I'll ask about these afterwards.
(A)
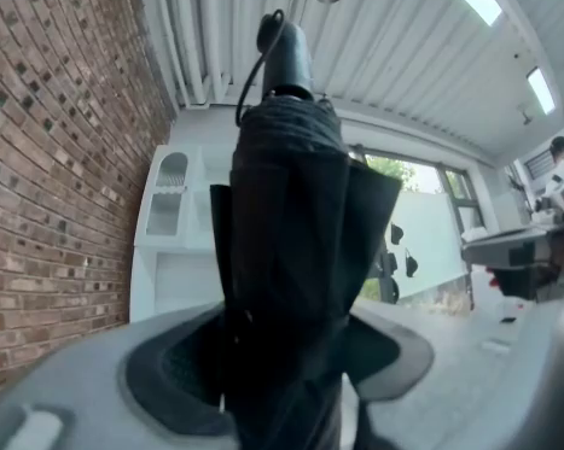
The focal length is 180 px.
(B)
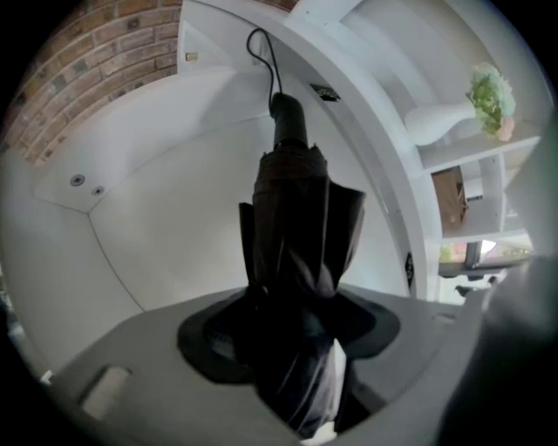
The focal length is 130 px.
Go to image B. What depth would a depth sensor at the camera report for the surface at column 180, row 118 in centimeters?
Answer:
Roughly 9.1 cm.
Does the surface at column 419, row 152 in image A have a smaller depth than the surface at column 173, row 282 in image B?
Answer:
No.
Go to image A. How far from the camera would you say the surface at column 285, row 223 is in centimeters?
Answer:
Roughly 6.9 cm.
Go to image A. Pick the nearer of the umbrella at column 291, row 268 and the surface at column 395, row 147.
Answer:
The umbrella at column 291, row 268.
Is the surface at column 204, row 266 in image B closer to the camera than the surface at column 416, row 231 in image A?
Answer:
Yes.
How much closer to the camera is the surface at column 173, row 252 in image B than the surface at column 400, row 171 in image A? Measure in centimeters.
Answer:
202.7 cm.
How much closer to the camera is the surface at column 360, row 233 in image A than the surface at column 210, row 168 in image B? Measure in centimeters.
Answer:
6.4 cm.
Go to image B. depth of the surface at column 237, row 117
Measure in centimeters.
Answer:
Roughly 13.8 cm.
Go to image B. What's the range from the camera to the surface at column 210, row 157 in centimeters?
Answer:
Roughly 13.6 cm.
